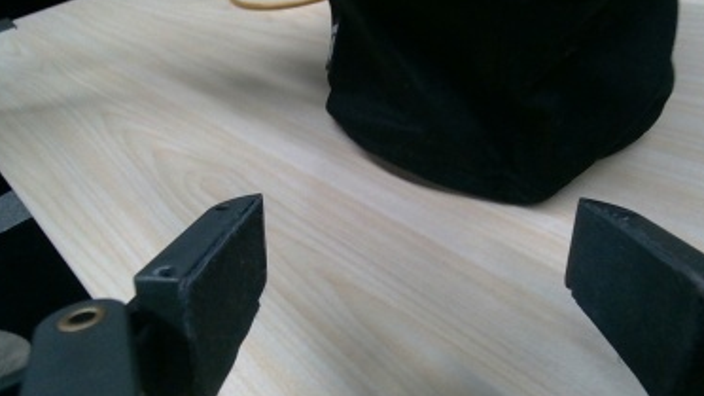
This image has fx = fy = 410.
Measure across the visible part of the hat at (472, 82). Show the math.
Real size ≈ 15.8 cm
Edge pixels: (330, 82), (672, 82)
Size in pixels = 672 - 330 = 342 px
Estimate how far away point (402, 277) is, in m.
0.160
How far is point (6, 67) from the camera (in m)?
0.397
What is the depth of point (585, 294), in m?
0.093
